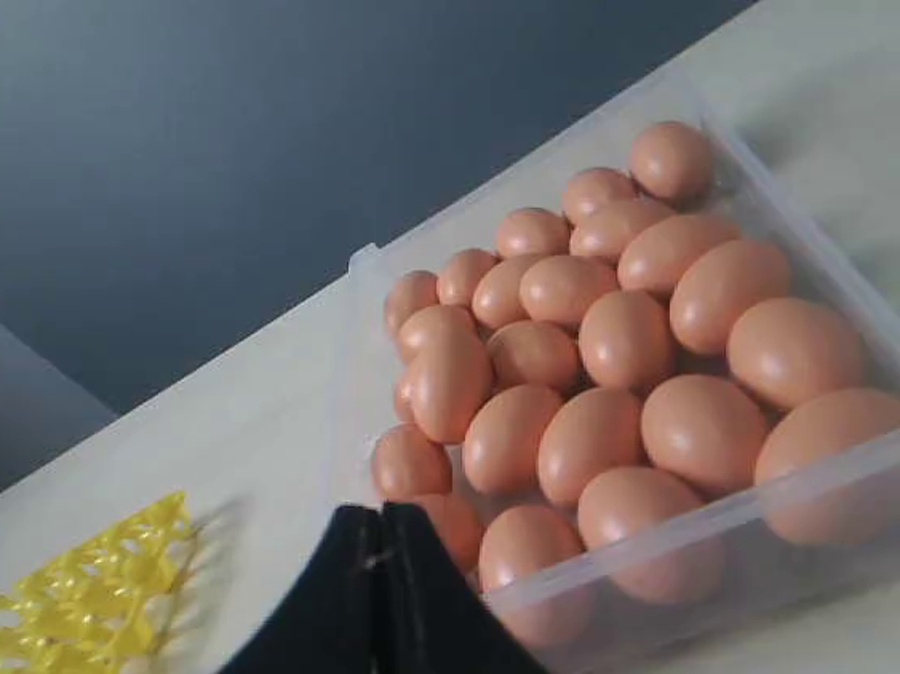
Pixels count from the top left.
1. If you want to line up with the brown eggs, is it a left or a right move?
right
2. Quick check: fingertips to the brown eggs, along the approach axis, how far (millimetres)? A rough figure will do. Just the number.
224
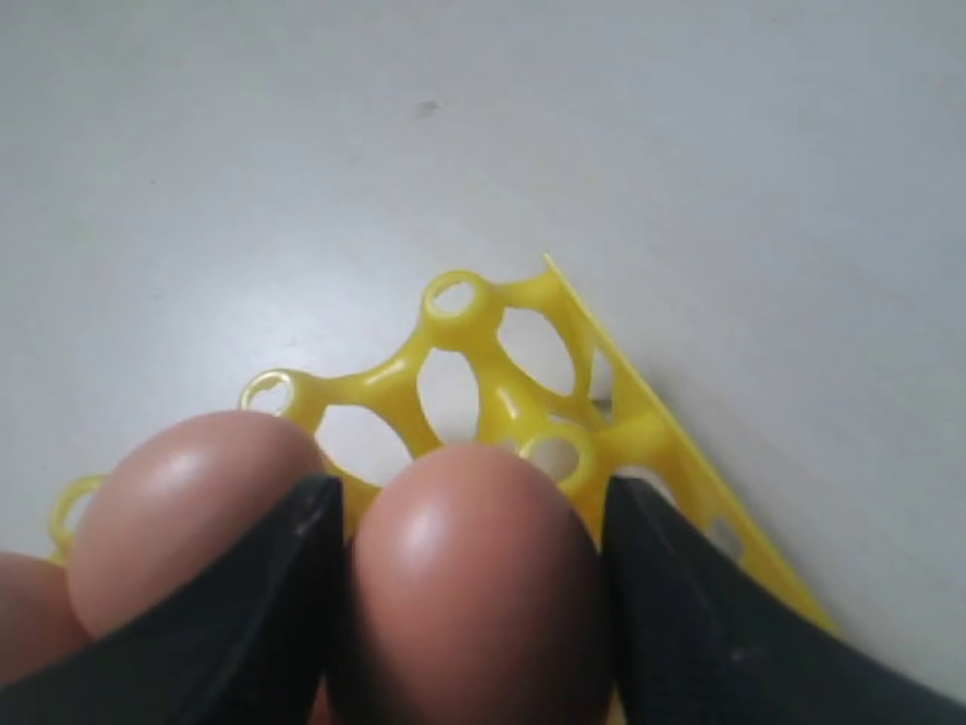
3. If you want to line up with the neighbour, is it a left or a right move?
left
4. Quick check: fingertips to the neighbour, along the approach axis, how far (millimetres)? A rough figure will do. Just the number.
11
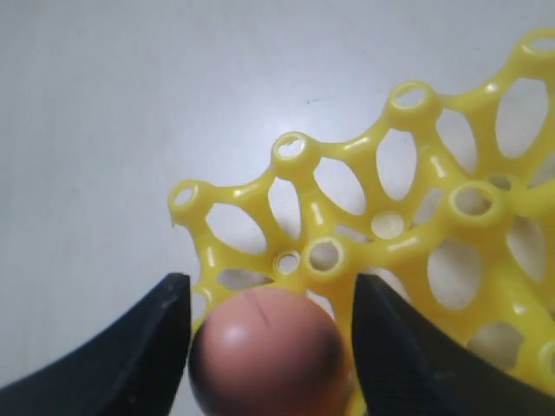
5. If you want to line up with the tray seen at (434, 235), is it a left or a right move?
right
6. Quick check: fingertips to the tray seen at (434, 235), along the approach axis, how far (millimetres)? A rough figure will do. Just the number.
26
